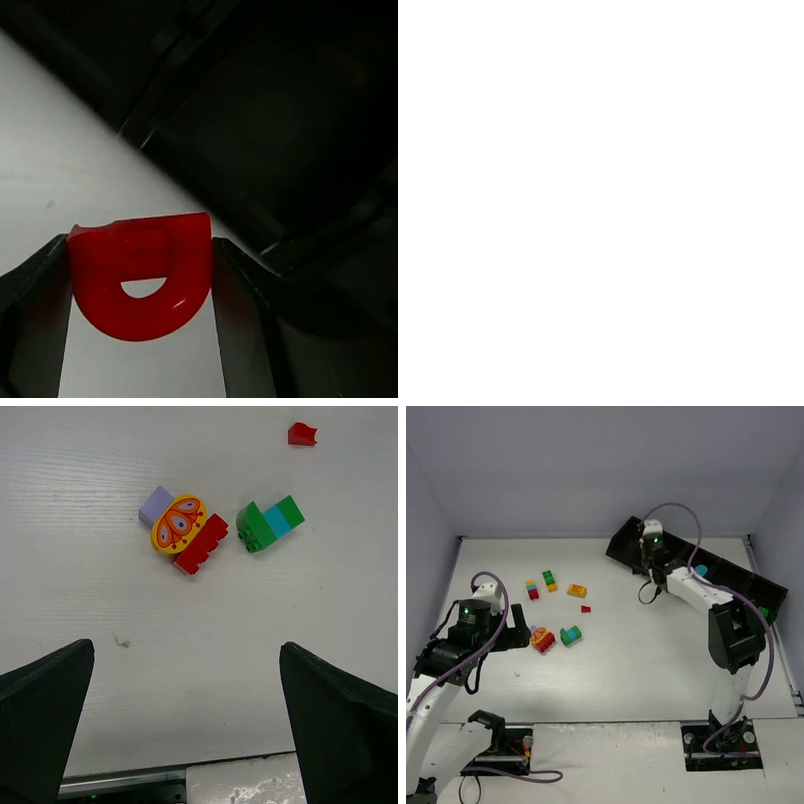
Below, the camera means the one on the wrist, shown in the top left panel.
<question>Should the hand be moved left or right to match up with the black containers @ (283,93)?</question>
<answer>Easy: right.</answer>
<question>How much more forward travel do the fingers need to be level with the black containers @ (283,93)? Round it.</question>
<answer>5 in ahead.</answer>
